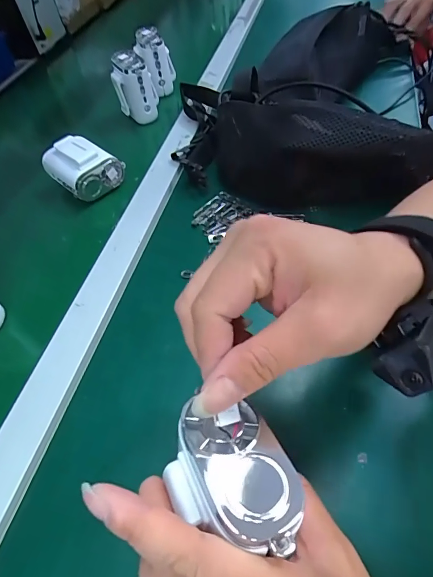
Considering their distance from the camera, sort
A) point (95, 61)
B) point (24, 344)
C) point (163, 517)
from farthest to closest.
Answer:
point (95, 61) > point (24, 344) > point (163, 517)

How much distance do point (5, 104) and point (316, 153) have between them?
2.439 feet

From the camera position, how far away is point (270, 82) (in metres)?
0.499

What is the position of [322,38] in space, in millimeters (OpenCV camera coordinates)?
(148, -349, 512)

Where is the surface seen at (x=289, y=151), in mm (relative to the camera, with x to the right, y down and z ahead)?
(72, -135, 362)

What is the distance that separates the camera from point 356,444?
280mm

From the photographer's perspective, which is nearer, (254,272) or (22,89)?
(254,272)

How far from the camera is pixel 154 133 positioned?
0.602m

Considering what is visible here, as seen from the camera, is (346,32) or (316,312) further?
(346,32)

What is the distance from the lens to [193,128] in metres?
0.536

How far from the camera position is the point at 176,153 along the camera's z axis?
494 mm

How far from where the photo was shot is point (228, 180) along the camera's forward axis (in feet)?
1.410

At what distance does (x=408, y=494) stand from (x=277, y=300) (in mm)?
200

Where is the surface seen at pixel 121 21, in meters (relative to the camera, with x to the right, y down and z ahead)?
(-0.258, -0.726, 1.000)

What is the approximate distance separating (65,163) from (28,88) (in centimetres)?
50.4

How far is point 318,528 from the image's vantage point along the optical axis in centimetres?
16.6

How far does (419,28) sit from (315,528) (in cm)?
76.9

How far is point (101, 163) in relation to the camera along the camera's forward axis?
0.452 meters

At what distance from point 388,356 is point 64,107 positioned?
912mm

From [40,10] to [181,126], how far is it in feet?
1.614

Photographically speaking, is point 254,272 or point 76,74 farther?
point 76,74

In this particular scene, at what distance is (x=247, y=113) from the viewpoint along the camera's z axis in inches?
16.96

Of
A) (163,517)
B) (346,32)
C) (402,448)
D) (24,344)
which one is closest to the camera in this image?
(163,517)
